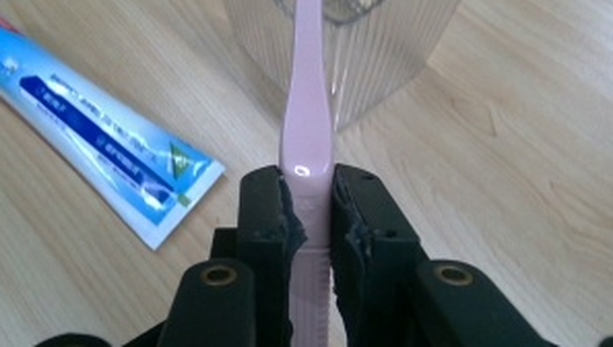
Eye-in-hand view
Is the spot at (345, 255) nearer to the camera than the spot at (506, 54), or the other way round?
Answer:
spot at (345, 255)
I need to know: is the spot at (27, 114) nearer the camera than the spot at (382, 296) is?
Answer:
nope
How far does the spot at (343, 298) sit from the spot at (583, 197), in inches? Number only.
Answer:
8.5
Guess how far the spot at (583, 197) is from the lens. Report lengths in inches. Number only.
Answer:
9.8
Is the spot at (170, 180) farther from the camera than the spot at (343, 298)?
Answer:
yep
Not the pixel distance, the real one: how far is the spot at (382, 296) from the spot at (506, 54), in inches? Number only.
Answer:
9.8
